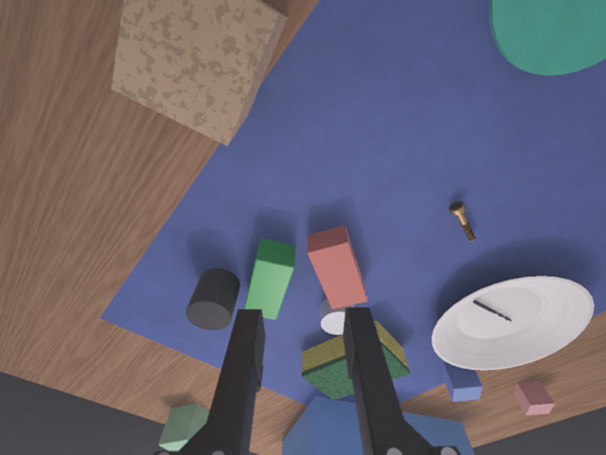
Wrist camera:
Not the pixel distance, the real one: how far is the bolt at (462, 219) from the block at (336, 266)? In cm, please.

Somewhere around 10.8 cm.

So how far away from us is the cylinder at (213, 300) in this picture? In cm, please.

24.8 cm.

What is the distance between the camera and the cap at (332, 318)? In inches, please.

The cap at (332, 318) sits about 11.3 in away.

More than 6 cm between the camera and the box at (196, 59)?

Yes

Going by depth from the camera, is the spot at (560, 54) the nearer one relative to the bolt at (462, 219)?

Yes

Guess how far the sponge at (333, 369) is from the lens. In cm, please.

Around 31.8 cm.

